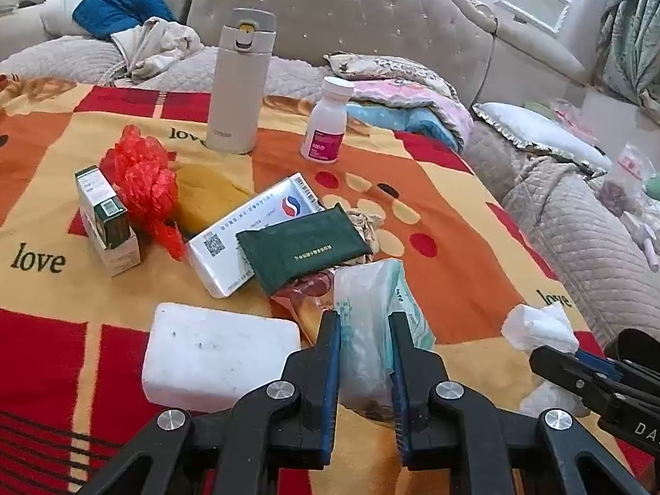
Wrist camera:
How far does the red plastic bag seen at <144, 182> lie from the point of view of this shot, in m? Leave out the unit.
0.221

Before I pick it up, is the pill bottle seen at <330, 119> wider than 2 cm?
yes

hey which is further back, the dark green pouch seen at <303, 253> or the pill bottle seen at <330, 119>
pill bottle

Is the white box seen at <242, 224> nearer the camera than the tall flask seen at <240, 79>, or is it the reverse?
white box

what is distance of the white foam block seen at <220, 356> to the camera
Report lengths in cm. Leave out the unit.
17.2

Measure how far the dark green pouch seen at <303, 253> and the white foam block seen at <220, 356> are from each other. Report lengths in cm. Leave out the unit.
10.1

